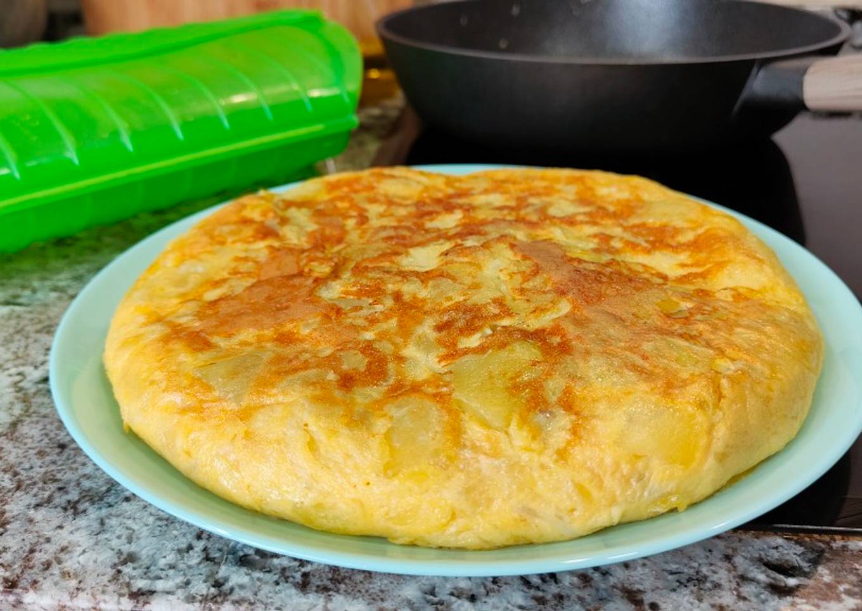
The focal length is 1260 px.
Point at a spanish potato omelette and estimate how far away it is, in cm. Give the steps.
Pixel: (466, 354)
Endpoints: (104, 359), (818, 349)
Span in pixels = √((818 - 104)² + (359 - 349)²) = 714 px
Physical span ≈ 22.5 cm
Distance from the camera = focal length · physical span / span in pixels = 1260 · 22.5 / 714 = 39.7 cm
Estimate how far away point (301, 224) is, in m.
0.503
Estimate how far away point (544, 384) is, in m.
0.377
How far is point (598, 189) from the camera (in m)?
0.524
